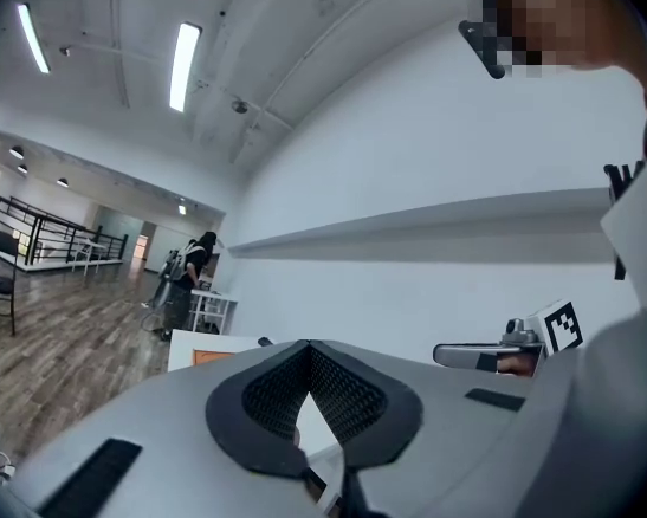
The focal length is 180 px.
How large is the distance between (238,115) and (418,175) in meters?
2.689

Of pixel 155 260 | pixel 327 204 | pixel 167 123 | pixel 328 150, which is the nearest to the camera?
pixel 327 204

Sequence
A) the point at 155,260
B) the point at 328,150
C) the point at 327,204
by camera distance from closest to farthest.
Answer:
the point at 327,204
the point at 328,150
the point at 155,260

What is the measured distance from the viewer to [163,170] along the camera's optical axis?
2147 millimetres

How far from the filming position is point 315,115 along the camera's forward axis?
5.196 feet

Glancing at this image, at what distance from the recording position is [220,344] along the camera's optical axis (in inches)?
30.03

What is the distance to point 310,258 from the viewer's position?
1.249m

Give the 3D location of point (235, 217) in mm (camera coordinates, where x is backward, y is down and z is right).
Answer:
(-2963, -765, -1585)

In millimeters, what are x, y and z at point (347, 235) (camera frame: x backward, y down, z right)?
(-1037, -135, 139)

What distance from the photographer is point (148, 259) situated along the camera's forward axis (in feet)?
11.303

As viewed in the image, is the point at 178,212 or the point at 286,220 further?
the point at 178,212

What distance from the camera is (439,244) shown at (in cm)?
65.0

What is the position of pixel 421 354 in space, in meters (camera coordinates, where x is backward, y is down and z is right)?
(-0.586, 0.354, 0.369)

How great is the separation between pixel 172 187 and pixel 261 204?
6.343ft

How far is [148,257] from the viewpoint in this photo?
135.67 inches

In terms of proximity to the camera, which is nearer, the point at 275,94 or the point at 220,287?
the point at 275,94

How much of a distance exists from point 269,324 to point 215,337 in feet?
2.068

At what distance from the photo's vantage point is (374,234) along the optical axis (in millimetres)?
897

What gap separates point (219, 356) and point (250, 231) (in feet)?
5.569

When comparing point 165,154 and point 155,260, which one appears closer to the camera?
point 165,154

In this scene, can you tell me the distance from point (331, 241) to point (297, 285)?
0.414 meters

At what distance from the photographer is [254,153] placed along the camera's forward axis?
260.2 centimetres

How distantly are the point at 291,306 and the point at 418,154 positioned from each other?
3.871 feet
